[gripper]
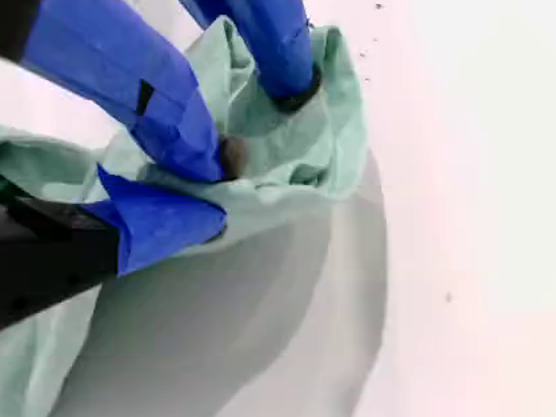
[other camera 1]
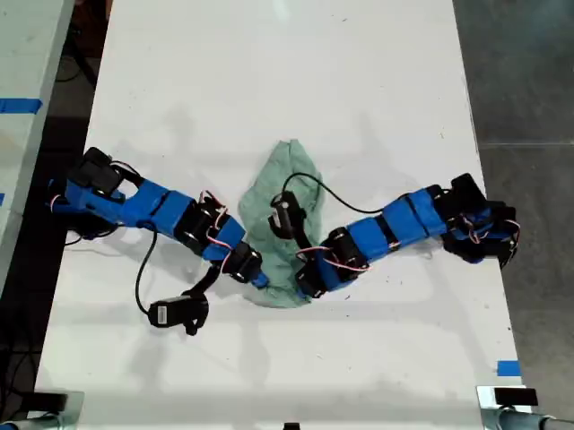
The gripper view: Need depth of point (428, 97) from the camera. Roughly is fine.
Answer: 21 cm.
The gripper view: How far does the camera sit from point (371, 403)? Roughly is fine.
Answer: I'd estimate 16 cm.
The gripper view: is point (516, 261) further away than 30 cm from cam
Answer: no
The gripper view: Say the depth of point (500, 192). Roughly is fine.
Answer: The camera is 18 cm from point (500, 192).
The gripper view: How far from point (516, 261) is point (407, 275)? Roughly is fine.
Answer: Estimated: 3 cm.
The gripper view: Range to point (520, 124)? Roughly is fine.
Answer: Estimated at 19 cm.
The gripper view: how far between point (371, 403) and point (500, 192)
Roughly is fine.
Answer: Around 8 cm.
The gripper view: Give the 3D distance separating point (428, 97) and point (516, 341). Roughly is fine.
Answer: About 10 cm.
